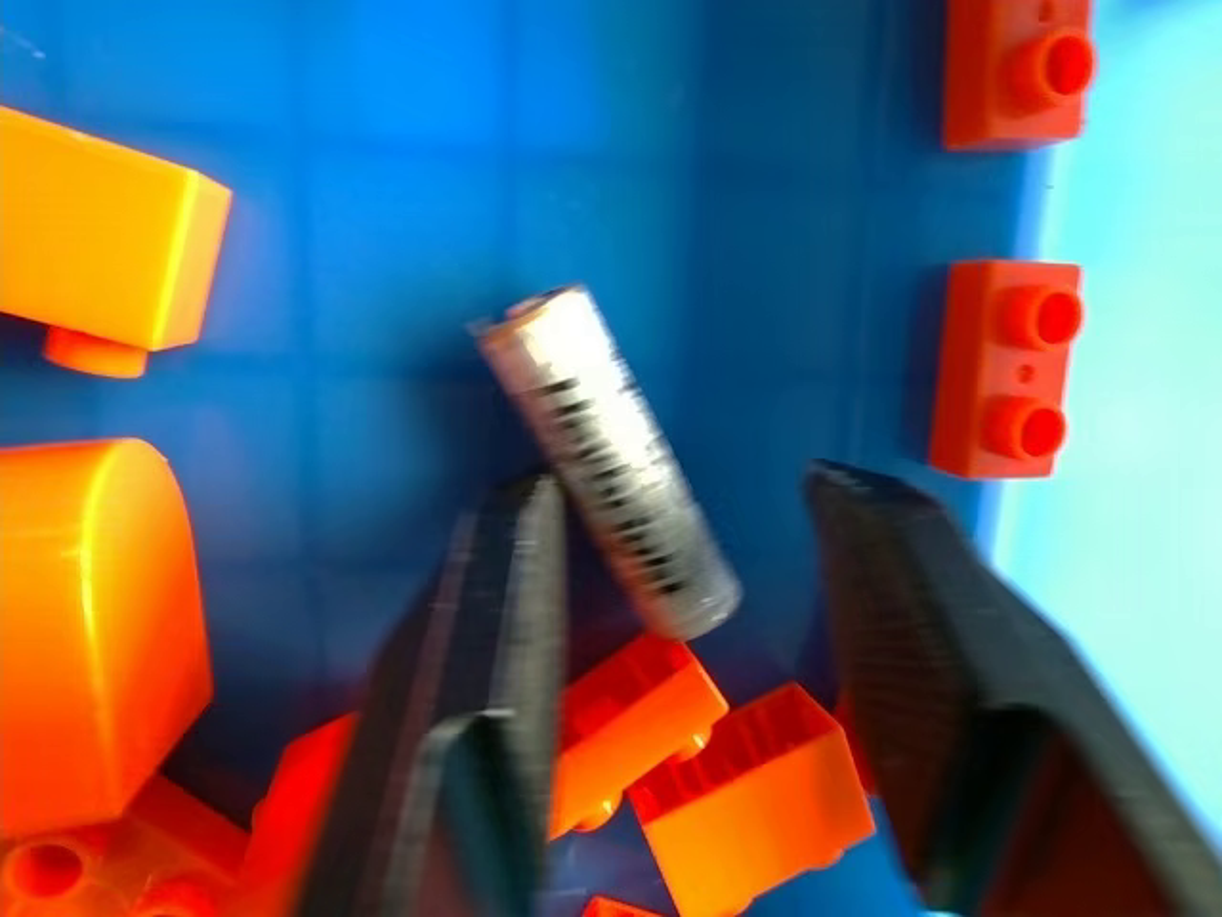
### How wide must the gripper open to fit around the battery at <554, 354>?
approximately 14 millimeters

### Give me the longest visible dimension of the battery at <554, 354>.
approximately 50 millimeters

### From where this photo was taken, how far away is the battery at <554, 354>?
approximately 90 millimeters

